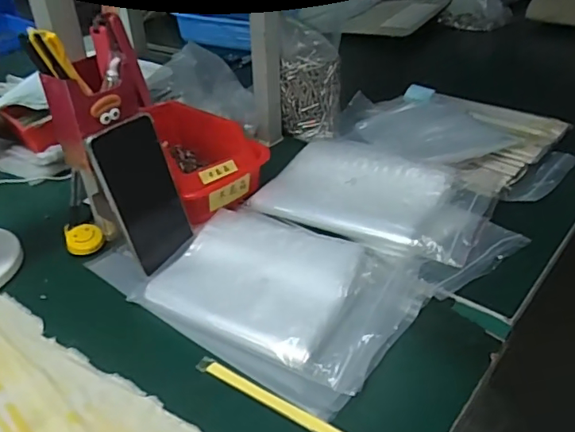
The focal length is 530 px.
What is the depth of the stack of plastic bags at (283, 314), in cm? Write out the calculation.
Edges: (192, 242), (396, 339)
Actual span ~ 22.7 cm
Span in pixels = sqrt((396 - 192)**2 + (339 - 242)**2) = 226 px
Distance from the camera = focal length * actual span / span in pixels = 530 * 22.7 / 226 = 53.2 cm
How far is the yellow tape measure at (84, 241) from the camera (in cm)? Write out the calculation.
Edges: (64, 239), (104, 239)
Actual span ~ 4.7 cm
Span in pixels = 104 - 64 = 40 px
Distance from the camera = focal length * actual span / span in pixels = 530 * 4.7 / 40 = 62.3 cm
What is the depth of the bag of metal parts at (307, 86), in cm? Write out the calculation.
Edges: (308, 26), (308, 141)
Actual span ~ 17.1 cm
Span in pixels = 141 - 26 = 115 px
Distance from the camera = focal length * actual span / span in pixels = 530 * 17.1 / 115 = 78.8 cm
